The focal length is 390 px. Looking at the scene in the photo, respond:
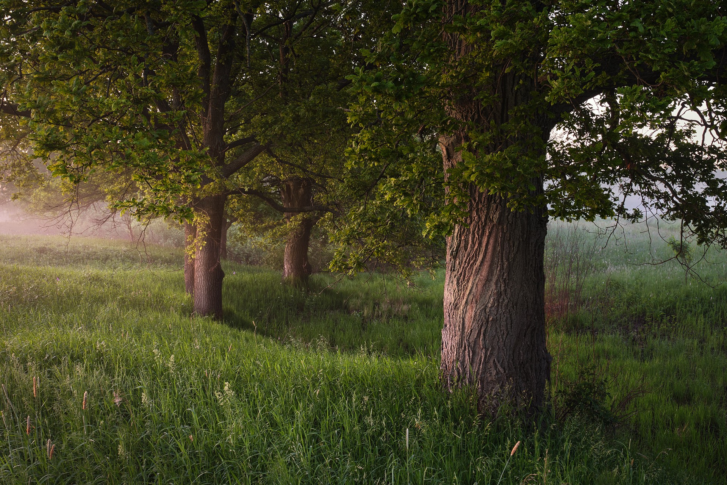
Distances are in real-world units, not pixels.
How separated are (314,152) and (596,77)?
23.4ft

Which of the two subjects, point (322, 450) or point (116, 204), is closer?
point (322, 450)

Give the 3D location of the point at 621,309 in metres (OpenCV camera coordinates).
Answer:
(7.49, 1.95, 11.23)

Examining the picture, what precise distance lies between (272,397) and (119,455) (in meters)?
1.22

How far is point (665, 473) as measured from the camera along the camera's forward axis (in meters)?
3.71

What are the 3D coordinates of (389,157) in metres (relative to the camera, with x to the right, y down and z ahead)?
(0.26, -0.84, 3.87)

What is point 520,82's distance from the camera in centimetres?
364

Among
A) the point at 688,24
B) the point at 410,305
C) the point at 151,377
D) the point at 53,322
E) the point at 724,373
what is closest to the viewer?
the point at 688,24

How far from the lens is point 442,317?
37.3 ft

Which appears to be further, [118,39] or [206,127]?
[206,127]

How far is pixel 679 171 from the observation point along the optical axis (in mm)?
5676

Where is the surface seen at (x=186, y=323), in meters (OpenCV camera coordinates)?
(-3.26, 1.49, 7.16)

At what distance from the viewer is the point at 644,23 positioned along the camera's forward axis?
2.82 metres

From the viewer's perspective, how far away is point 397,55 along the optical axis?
3084mm

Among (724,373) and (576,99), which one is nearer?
(576,99)

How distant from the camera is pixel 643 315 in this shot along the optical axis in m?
11.1

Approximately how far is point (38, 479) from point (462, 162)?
4120mm

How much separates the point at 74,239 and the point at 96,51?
2308 centimetres

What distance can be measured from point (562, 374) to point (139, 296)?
9298 mm

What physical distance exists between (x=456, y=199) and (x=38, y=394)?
4292 mm

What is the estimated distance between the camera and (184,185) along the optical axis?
216 inches

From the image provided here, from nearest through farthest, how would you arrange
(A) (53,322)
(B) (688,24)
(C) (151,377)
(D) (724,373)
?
(B) (688,24)
(C) (151,377)
(A) (53,322)
(D) (724,373)

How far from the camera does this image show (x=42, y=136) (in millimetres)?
4172
